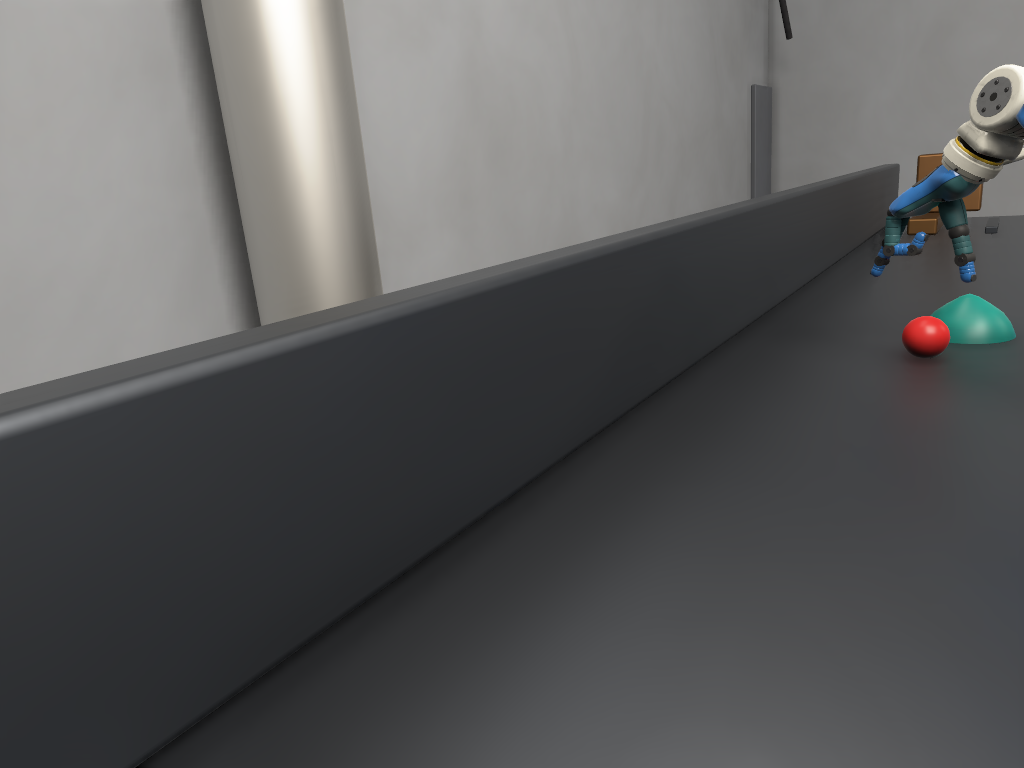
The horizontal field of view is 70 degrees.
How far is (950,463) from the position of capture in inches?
25.57

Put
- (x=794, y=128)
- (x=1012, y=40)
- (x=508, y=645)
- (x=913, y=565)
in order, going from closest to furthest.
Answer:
(x=508, y=645) → (x=913, y=565) → (x=1012, y=40) → (x=794, y=128)

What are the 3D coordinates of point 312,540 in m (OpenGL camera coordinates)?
(-0.126, -0.099, -0.462)

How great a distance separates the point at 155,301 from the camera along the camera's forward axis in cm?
96.4

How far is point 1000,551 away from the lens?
507mm

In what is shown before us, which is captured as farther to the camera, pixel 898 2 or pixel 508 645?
pixel 898 2

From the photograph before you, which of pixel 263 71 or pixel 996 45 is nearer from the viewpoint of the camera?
pixel 263 71

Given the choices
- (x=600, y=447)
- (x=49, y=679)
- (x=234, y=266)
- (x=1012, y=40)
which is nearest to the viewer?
(x=49, y=679)

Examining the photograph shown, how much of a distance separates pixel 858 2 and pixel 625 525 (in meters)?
3.118

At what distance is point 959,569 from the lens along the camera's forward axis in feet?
1.608

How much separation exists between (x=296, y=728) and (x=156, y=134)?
825 mm

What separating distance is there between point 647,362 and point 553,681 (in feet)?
1.712

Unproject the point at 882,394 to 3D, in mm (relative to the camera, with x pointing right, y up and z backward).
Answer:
(428, -12, -843)

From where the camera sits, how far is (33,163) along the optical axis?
32.71 inches

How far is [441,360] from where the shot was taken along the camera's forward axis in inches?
21.81

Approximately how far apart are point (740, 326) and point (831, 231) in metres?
0.714

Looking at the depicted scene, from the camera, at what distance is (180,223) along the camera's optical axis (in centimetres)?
98.4

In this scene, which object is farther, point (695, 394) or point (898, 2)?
point (898, 2)

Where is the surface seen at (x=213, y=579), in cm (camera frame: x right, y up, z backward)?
(-16.5, -10.8, -40.4)

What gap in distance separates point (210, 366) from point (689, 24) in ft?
7.989

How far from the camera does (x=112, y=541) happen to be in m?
0.355

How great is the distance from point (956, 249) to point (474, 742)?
0.857 metres

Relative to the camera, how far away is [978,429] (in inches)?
28.28
